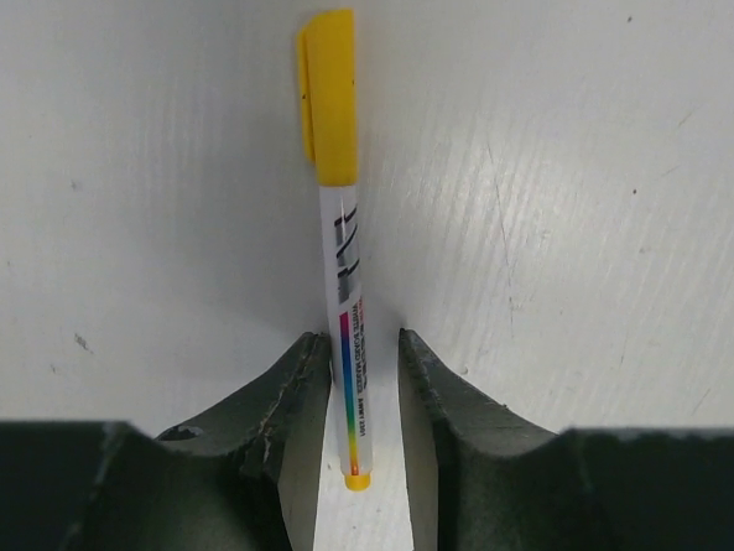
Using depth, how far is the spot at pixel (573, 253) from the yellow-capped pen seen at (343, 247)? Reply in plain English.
The spot at pixel (573, 253) and the yellow-capped pen seen at (343, 247) sit about 0.069 m from each other.
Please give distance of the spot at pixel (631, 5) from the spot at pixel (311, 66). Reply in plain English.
The 3D distance between the spot at pixel (631, 5) and the spot at pixel (311, 66) comes to 0.084 m.
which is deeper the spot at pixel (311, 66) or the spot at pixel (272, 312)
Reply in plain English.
Comparing how far the spot at pixel (311, 66) and the spot at pixel (272, 312) are from the camera, the farther is the spot at pixel (272, 312).
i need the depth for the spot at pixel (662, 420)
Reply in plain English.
From where the picture was taken, the spot at pixel (662, 420) is about 0.166 m away.
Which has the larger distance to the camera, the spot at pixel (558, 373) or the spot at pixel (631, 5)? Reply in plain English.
Of the spot at pixel (558, 373) and the spot at pixel (631, 5), the one farther from the camera is the spot at pixel (558, 373).
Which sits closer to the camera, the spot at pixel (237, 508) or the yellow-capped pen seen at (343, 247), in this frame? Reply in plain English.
Of the spot at pixel (237, 508) and the yellow-capped pen seen at (343, 247), the camera is closer to the spot at pixel (237, 508).
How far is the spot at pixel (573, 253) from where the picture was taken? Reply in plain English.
Along the camera's viewing axis, the spot at pixel (573, 253) is 0.146 m out.
